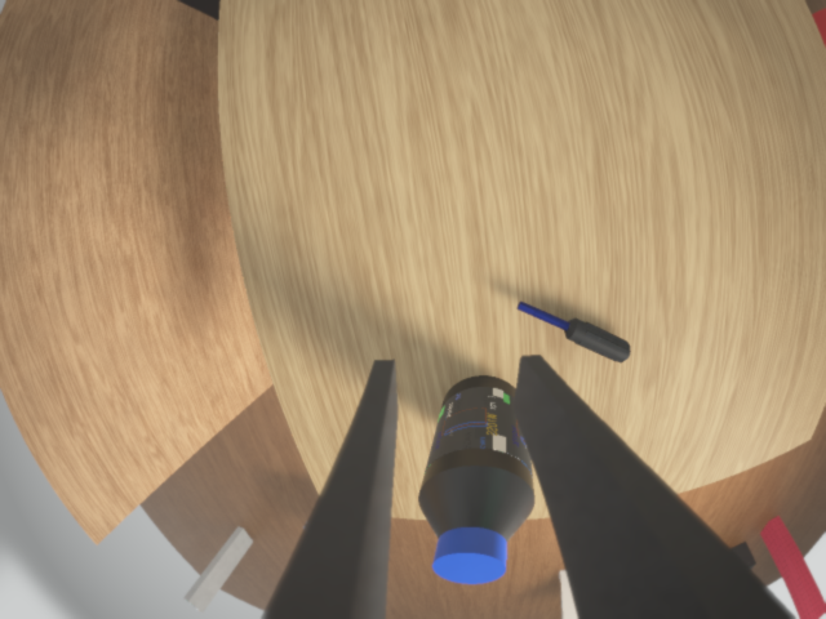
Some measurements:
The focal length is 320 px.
Operator: Are the jaws nearer the bottle seen at (476, 480) or the screwdriver seen at (584, 334)?
Robot: The answer is the bottle.
Operator: how much do we shift the wrist sideways to center the fingers on point (688, 72)
No need to be exact.
Robot: 166 mm to the right to line up with point (688, 72).
Operator: How far off is point (364, 116) from the hand's fingertips? No need to be exact.
Robot: approx 169 mm
Operator: Is point (411, 0) within a radius of 100 mm around the gripper fingertips?
Robot: No.
Operator: what depth is point (688, 72) at
No need to be exact.
Robot: 114 mm from the camera.
